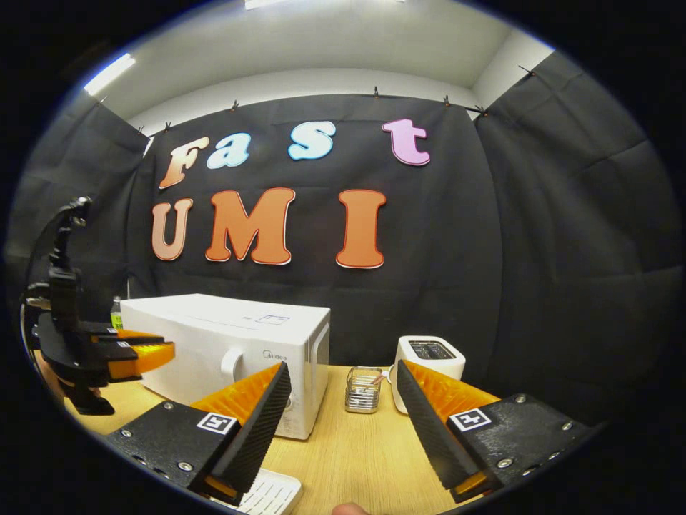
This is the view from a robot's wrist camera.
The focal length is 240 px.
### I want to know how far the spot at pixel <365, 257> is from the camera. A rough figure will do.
702 mm

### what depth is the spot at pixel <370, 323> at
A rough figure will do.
680 mm

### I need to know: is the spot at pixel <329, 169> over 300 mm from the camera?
yes

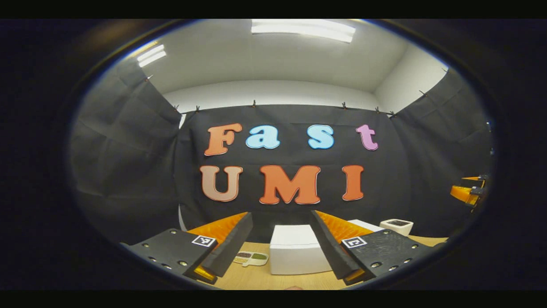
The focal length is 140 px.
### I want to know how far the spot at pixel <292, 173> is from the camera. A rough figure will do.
952 mm

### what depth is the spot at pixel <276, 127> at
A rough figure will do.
1106 mm

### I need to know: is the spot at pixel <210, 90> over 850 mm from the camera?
yes

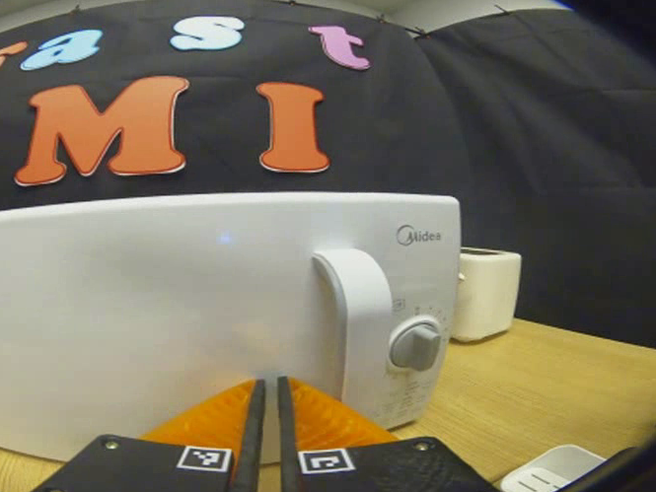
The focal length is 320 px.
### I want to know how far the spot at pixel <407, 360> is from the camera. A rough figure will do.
190 mm

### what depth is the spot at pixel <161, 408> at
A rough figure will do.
126 mm

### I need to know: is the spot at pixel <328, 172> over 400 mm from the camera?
yes

